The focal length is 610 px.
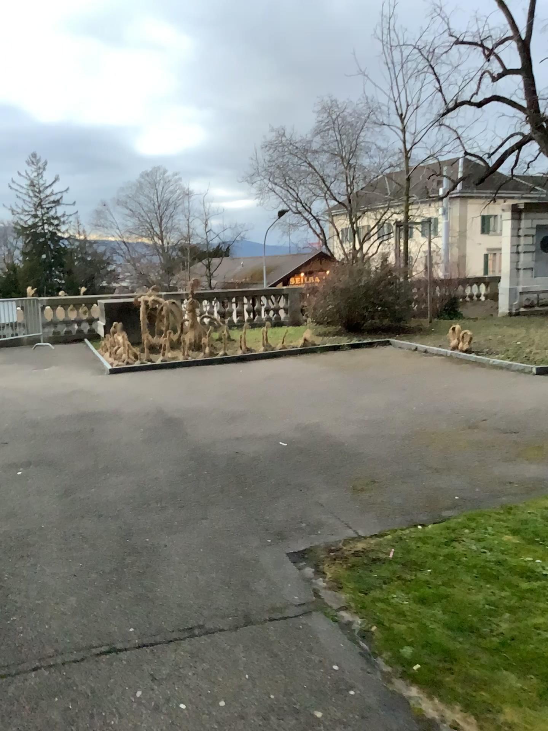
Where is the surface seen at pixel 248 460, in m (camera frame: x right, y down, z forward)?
(-0.19, 0.79, 4.68)

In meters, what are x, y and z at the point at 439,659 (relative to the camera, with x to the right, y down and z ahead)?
(0.62, 1.13, 2.27)

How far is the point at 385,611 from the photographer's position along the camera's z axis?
261cm

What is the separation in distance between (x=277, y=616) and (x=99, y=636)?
736 millimetres

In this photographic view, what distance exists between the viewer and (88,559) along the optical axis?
3.13 m

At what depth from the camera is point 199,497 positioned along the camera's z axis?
394cm

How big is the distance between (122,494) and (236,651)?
1.84 meters

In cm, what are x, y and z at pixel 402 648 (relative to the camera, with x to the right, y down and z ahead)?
(50, 113, 236)

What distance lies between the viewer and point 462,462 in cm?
443

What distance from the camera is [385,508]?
3.71 metres

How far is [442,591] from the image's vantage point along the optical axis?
2734mm

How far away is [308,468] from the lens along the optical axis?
4.45m

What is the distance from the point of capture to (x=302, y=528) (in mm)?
3475

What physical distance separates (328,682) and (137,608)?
94cm

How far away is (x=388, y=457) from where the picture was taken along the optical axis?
4.64 meters

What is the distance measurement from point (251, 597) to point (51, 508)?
5.43 feet

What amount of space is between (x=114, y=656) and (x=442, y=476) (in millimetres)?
2567
